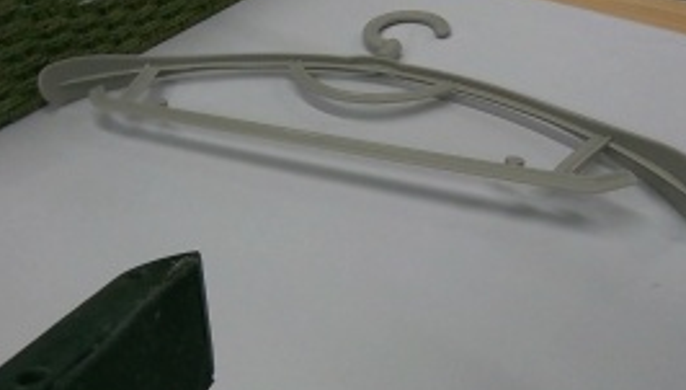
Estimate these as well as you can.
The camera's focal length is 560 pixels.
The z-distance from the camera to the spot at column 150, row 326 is eight centimetres.
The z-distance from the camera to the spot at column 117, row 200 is thirty-four centimetres.
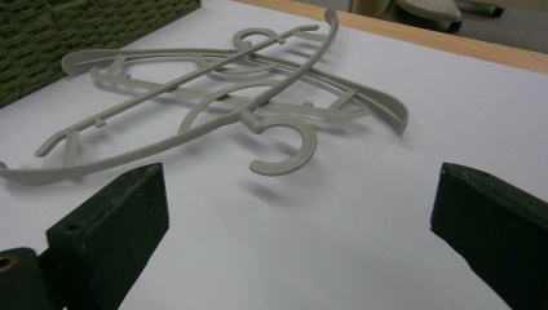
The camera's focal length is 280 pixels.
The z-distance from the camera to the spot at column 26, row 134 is thirty centimetres.
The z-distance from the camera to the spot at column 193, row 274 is nineteen centimetres.
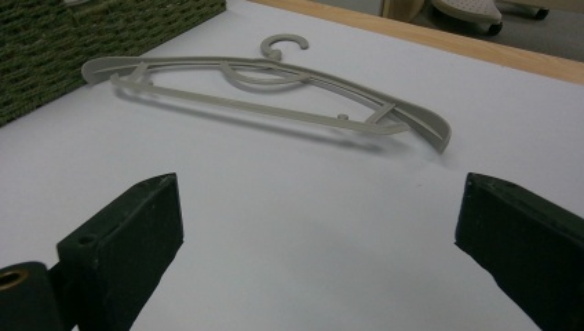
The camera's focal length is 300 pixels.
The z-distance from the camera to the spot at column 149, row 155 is twenty-nine centimetres.
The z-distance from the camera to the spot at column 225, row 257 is twenty-one centimetres.
